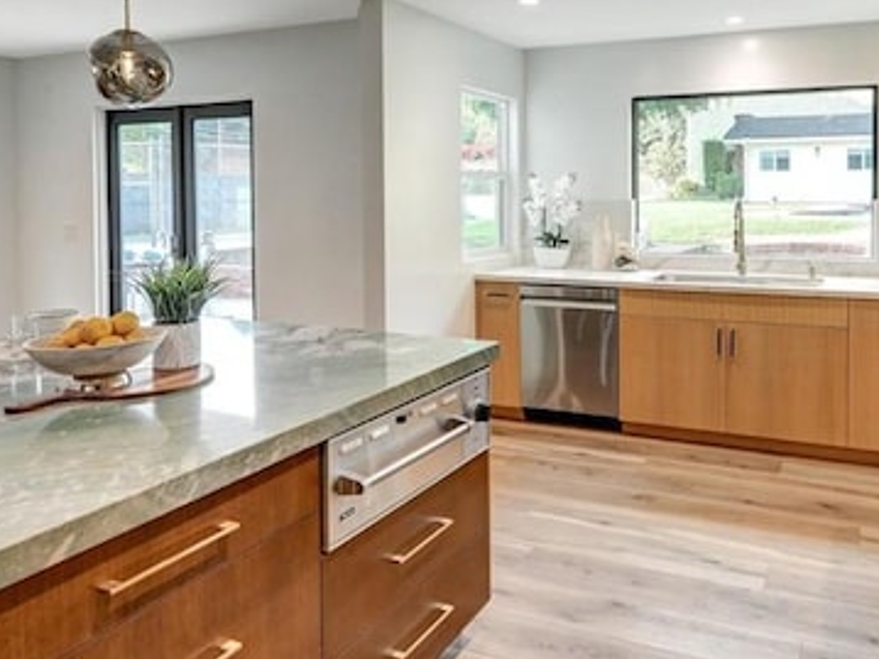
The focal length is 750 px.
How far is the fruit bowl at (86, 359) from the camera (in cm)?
167.9
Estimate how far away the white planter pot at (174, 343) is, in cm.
192.8
